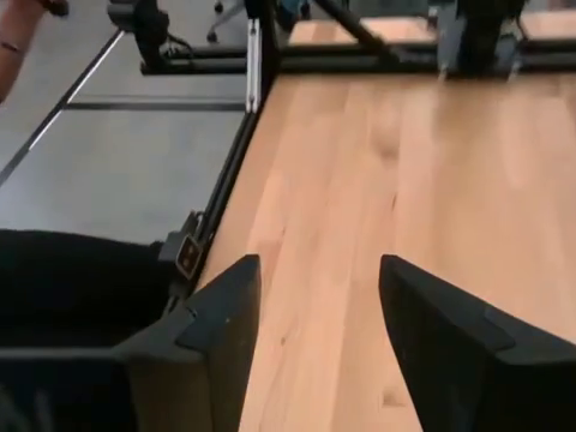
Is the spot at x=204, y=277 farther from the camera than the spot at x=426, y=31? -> Nope
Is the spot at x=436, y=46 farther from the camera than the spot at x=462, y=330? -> Yep
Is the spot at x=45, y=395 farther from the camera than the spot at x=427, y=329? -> Nope
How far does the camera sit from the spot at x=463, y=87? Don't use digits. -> Sixty-four centimetres
